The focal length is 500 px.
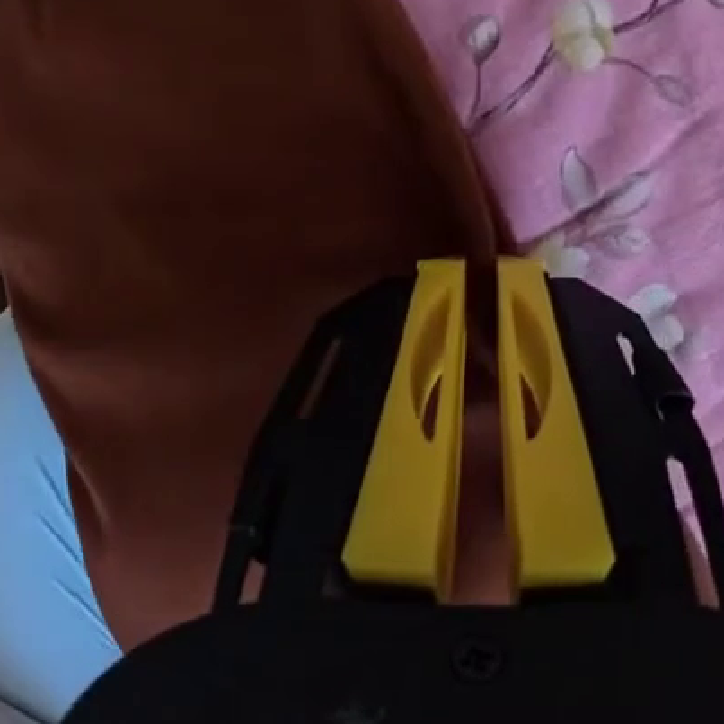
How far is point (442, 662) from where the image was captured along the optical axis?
0.165 feet

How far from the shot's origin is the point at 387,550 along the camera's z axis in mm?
68

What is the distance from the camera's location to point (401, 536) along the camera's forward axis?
0.069m

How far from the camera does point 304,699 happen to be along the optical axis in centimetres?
5.0

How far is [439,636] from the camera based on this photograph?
5.2cm

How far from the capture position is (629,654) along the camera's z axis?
0.046m

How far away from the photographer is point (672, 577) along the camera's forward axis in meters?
0.055

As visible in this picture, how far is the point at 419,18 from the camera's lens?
0.111 metres
